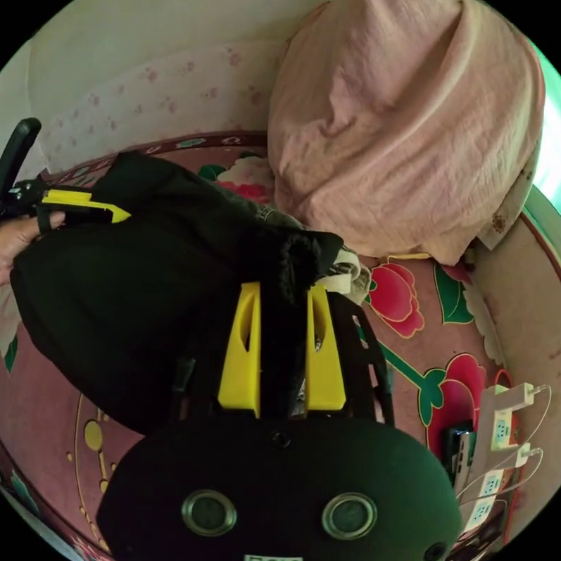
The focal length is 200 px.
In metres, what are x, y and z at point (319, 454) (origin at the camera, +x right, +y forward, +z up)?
(0.011, 0.039, -0.045)

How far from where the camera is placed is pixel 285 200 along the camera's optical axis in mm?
437

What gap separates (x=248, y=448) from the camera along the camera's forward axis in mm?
41

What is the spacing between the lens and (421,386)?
0.261 meters

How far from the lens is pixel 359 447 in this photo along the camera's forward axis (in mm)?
40

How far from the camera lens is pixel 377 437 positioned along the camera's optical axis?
0.137ft

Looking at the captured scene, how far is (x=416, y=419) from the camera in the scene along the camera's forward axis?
0.229m

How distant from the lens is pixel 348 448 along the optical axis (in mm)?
40

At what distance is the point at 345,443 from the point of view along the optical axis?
41 millimetres

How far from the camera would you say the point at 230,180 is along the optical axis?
20.14 inches
